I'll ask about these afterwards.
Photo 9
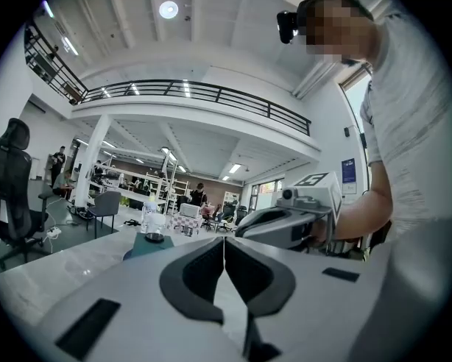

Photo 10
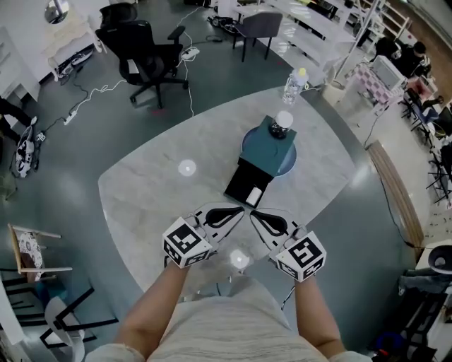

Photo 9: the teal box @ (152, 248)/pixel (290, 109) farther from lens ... pixel (290, 109)
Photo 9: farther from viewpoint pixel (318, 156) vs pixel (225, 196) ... pixel (225, 196)
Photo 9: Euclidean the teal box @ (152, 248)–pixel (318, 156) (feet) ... 11
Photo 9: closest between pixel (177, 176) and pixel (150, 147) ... pixel (150, 147)
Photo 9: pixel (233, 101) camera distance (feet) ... 8
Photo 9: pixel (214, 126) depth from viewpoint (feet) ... 7
